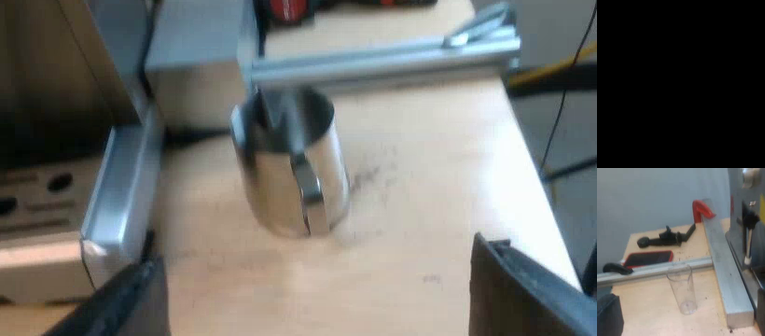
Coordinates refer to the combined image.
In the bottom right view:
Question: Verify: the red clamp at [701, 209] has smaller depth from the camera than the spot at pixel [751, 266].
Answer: No

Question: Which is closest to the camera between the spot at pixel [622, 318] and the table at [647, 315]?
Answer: That would be the spot at pixel [622, 318].

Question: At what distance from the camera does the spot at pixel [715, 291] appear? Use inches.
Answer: About 20.1in.

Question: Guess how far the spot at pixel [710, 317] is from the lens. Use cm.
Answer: It's about 45.1cm away.

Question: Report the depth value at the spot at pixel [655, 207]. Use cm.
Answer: The spot at pixel [655, 207] sits about 95.1cm away.

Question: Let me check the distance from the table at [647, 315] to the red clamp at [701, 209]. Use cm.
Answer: Around 40.4cm, point to point.

